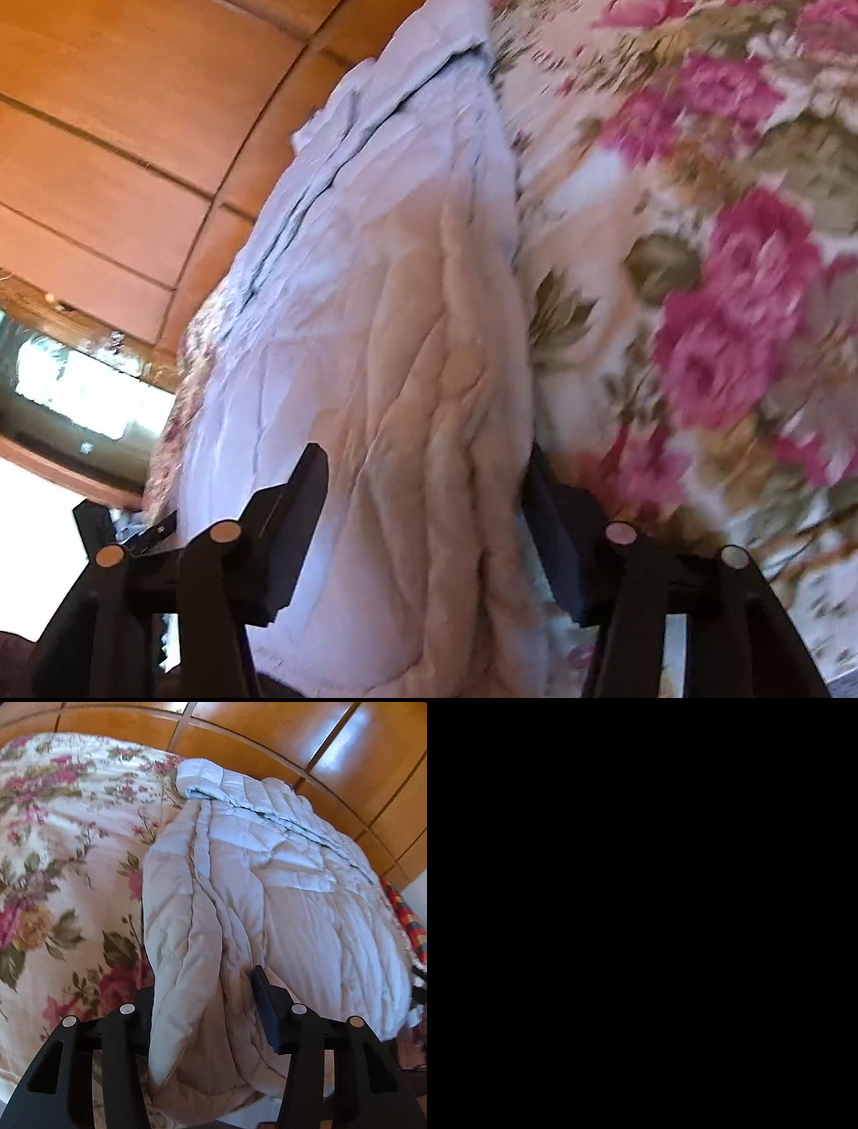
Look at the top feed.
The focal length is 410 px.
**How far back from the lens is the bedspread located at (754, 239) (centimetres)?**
8.3 centimetres

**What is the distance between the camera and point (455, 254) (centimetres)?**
14.0 centimetres

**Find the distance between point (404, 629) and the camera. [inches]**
4.0 inches

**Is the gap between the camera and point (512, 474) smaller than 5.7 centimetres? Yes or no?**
no

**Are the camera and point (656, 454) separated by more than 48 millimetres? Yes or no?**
yes

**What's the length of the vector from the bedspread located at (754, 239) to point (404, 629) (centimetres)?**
14.7 centimetres

